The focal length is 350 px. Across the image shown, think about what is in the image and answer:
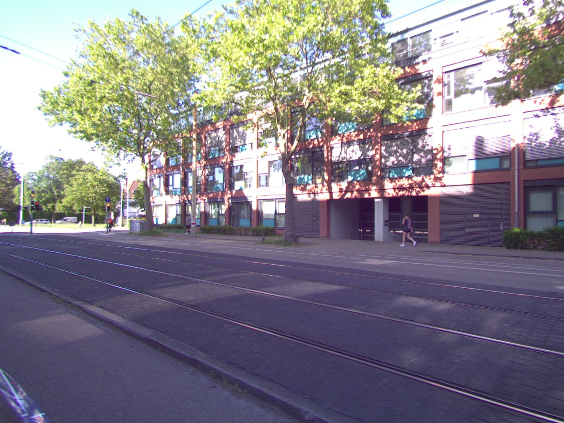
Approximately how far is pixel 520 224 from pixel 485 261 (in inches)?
240

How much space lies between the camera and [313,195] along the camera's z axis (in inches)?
999

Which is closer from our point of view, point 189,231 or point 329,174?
point 329,174

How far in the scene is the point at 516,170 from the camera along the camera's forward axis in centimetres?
1677

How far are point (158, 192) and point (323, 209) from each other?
23810 mm

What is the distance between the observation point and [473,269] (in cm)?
997

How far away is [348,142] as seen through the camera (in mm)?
23417

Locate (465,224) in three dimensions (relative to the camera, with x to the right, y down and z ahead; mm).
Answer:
(9714, 679, 18452)

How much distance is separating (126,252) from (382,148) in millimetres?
15627

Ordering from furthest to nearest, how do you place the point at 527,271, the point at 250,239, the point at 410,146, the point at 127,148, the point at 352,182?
1. the point at 127,148
2. the point at 250,239
3. the point at 352,182
4. the point at 410,146
5. the point at 527,271

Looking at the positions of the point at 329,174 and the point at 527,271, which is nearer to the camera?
the point at 527,271

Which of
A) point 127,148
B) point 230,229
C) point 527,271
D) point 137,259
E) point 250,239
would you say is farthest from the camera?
point 127,148

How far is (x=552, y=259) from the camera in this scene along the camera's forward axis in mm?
12451

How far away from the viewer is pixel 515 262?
467 inches

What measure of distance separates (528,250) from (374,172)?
954cm

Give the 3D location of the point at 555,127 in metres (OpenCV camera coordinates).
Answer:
(12.57, -3.75, 15.92)

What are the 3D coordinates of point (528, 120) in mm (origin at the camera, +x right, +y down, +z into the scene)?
(11822, -4251, 16608)

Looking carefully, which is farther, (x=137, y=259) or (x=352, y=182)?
(x=352, y=182)

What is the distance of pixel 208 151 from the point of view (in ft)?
112

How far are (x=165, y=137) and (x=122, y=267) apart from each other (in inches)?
1033

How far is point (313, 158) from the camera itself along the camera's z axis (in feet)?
84.1

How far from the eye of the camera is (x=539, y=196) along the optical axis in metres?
16.5

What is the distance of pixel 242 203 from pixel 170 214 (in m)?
12.4
